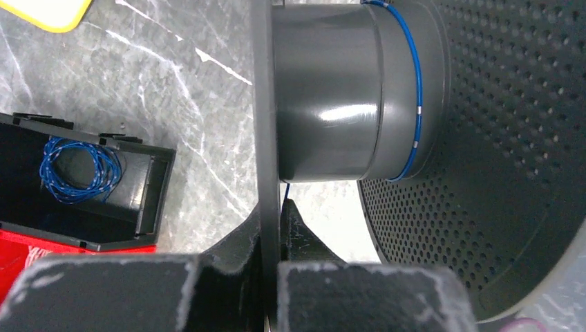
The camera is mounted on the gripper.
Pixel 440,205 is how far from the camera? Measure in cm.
11.9 centimetres
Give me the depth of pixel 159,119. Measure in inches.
15.0 inches
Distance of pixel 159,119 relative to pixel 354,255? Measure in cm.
31.2 centimetres
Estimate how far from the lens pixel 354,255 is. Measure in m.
0.401 metres
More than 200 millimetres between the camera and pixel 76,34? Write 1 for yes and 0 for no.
1
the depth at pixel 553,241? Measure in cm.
7.1 centimetres
